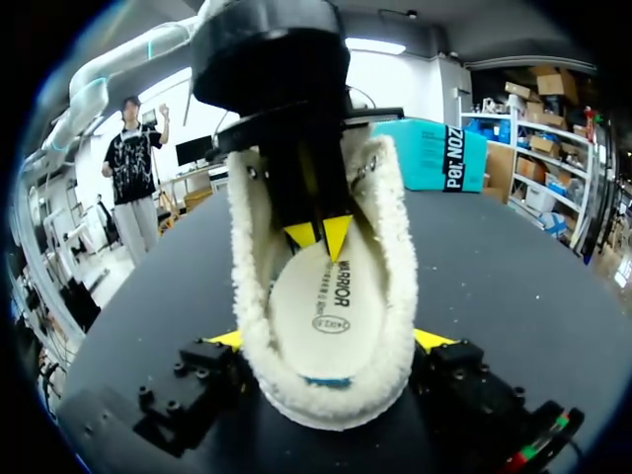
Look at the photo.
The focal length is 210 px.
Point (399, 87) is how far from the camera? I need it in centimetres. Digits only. 258.6
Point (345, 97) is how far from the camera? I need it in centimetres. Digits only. 9.8
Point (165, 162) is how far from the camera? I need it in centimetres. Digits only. 242.6
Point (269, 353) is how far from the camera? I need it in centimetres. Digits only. 6.8
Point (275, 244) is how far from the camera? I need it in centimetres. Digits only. 13.7
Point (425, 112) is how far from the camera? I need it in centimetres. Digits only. 284.1
